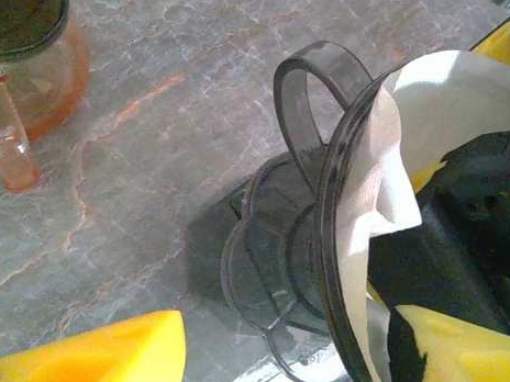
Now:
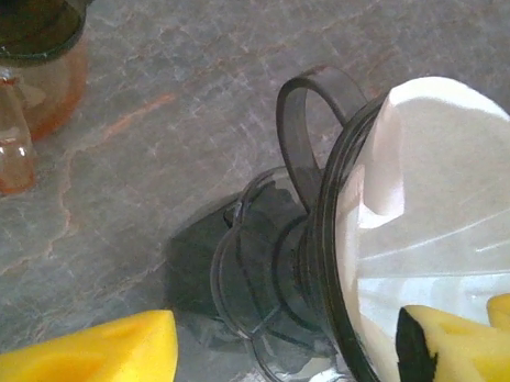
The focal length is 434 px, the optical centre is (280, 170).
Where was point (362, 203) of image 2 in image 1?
moved
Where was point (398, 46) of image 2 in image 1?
[423, 1]
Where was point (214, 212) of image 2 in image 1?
[230, 194]
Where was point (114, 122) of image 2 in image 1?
[123, 109]
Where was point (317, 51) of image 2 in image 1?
[333, 14]
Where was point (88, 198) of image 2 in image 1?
[102, 188]
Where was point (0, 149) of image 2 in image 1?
out of view
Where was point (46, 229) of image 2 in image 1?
[63, 223]
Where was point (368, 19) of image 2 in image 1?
out of view
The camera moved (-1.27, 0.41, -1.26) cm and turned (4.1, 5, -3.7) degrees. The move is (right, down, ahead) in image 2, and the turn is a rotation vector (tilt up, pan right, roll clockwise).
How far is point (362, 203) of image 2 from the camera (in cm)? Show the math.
Match in image 1: it moved, so can't triangulate
Depth ≈ 10.1 cm
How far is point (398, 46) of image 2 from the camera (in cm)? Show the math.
Match in image 1: (423, 1)
Lens distortion: small
Without the rotation = (423, 1) rotated by (-4.1, -5, 3.7) degrees = (388, 47)
Disparity in x = 388 - 398 = -10 px
Pixels from centre = 388 - 280 = 108 px
Depth = (focal length · move right - pixels from centre · move ahead) / disparity = (434 · (-1.27) - 108 · (-1.26)) / (-10) = (-551.18 - (-136.08)) / (-10) = -415.1 / (-10) = 41.5 cm
